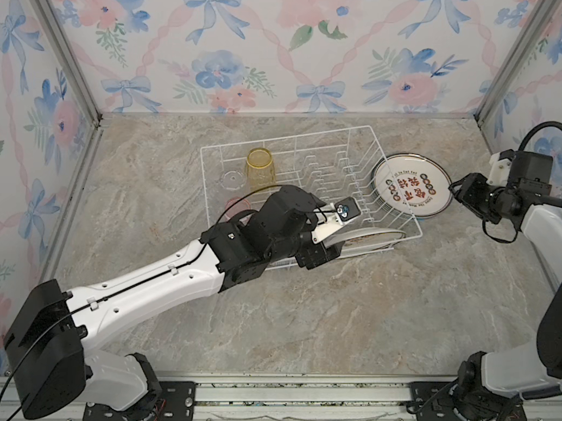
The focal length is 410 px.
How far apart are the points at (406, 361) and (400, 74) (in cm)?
73.9
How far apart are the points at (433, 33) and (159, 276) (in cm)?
92.1
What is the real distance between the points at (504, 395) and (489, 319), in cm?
24.4
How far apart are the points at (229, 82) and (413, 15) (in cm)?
52.0
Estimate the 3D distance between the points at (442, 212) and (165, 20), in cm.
83.8
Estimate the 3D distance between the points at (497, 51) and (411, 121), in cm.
28.7
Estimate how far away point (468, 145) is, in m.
1.165
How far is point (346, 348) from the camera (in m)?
0.820
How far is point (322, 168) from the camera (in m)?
1.101
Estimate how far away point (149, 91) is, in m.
1.201
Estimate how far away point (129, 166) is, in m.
1.112
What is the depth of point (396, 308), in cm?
87.2
